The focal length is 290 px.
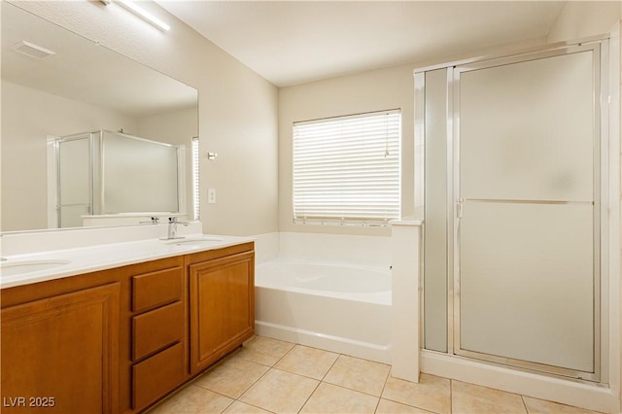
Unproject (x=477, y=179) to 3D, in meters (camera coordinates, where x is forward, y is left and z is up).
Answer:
(1.78, -1.02, 0.17)

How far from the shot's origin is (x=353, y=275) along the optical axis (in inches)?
117

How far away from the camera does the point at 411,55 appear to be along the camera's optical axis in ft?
9.06

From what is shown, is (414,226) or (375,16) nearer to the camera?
(414,226)

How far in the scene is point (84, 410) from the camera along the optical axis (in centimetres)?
115

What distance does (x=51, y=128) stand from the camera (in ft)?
5.02

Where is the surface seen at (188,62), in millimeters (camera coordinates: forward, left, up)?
(2297, 974, 1143)

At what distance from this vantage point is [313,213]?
133 inches

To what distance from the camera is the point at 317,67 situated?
300 centimetres

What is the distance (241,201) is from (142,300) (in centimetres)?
163

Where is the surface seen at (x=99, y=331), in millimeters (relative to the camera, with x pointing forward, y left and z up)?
(1200, 875, -517)

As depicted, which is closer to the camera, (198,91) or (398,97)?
(198,91)

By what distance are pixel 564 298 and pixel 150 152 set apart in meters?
2.75

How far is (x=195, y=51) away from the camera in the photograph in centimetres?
237

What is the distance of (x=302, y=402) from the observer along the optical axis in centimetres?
161

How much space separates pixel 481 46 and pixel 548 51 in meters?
1.21

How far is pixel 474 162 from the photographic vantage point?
5.84 feet

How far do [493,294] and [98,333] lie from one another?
205 cm

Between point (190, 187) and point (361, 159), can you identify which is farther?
point (361, 159)

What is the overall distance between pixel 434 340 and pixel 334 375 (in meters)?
0.69

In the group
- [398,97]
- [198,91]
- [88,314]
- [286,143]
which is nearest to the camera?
[88,314]

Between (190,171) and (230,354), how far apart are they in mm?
1442

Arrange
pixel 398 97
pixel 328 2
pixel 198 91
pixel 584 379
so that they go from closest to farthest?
pixel 584 379 < pixel 328 2 < pixel 198 91 < pixel 398 97
